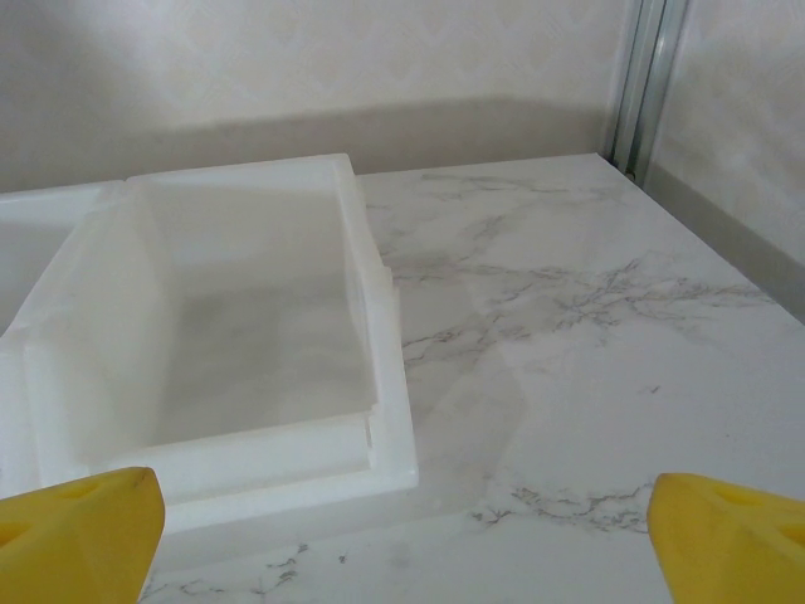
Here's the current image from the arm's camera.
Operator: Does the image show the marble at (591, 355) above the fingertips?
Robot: yep
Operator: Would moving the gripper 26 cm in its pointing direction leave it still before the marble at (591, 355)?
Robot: nope
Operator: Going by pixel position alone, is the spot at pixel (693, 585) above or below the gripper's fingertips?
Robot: below
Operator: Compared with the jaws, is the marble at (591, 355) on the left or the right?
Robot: right
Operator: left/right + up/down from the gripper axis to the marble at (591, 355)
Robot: right by 9.5 cm, then down by 5.8 cm
